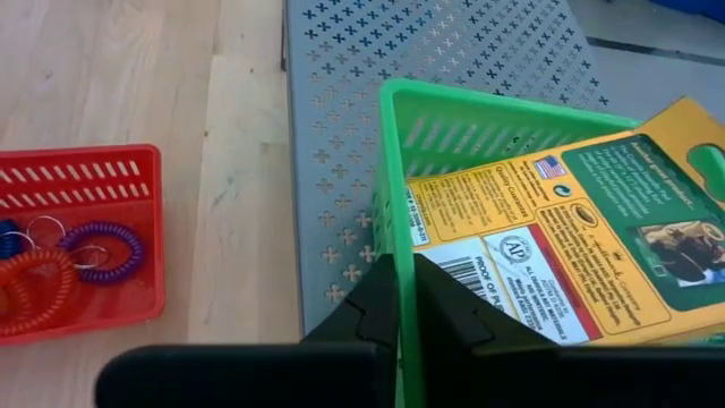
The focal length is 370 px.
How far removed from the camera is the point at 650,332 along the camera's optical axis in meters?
0.101

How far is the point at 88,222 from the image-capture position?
0.832 feet

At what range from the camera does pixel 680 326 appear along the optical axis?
0.102 metres

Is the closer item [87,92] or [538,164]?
[538,164]

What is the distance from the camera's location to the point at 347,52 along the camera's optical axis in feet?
0.674

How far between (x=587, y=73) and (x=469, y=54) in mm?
90

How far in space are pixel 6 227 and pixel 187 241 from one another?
0.110 m

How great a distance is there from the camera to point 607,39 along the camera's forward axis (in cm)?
213.5

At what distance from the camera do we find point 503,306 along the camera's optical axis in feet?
0.355

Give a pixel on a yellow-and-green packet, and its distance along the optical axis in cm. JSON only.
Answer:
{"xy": [578, 266], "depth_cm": 11.3}

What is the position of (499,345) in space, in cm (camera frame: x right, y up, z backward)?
(2.1, -2.2, -5.7)

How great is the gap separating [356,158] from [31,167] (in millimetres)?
207

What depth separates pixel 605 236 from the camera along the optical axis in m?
0.117

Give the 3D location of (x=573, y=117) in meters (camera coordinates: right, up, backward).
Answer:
(0.079, 0.033, -0.138)

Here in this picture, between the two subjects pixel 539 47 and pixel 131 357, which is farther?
pixel 539 47

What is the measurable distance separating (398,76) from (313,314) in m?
0.138

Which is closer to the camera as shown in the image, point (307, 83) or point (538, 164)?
point (538, 164)

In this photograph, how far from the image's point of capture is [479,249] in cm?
11.8
